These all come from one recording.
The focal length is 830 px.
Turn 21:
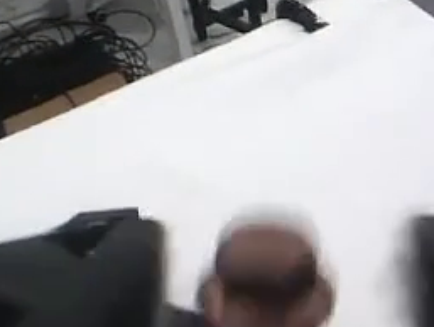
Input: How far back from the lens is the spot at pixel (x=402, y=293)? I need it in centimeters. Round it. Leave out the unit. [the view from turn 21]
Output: 47
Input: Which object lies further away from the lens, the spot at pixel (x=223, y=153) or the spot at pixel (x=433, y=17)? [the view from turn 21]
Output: spot at pixel (x=433, y=17)
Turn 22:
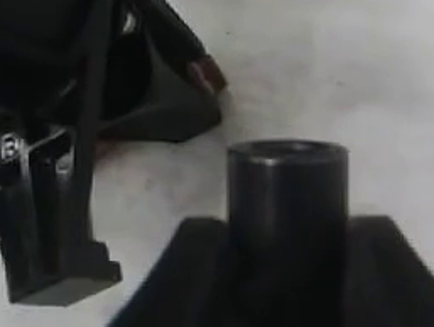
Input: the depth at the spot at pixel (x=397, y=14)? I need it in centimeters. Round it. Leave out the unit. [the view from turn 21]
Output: 75
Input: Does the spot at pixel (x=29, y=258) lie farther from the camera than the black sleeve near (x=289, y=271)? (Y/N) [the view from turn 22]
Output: Y
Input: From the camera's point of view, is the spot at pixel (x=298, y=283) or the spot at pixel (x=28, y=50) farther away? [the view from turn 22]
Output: spot at pixel (x=28, y=50)
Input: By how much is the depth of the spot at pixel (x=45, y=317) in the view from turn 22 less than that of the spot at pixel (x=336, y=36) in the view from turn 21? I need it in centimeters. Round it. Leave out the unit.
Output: 45
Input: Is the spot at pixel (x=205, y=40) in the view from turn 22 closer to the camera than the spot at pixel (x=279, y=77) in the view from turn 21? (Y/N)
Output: Y
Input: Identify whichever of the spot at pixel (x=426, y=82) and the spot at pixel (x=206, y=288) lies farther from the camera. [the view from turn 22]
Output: spot at pixel (x=426, y=82)
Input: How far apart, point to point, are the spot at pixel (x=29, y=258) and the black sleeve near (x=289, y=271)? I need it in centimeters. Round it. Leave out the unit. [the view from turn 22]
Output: 10
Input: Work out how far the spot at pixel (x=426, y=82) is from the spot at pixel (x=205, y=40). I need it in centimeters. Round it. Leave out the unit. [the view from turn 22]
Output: 9
